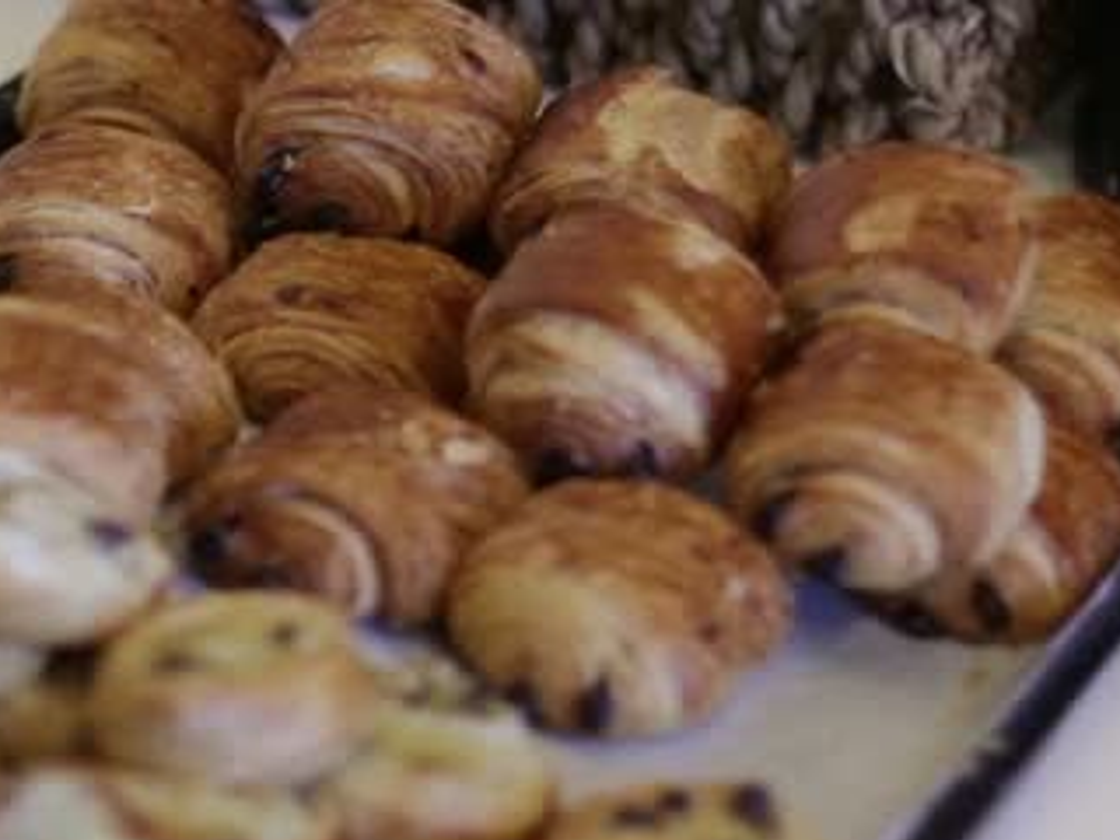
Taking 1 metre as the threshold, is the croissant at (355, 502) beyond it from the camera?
nope

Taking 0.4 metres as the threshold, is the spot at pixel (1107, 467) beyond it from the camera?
yep

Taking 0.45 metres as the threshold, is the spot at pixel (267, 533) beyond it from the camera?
yep

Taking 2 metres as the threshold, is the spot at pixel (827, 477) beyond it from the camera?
nope

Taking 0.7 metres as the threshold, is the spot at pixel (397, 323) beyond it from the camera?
yep

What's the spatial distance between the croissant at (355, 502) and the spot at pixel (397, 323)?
approx. 80 millimetres

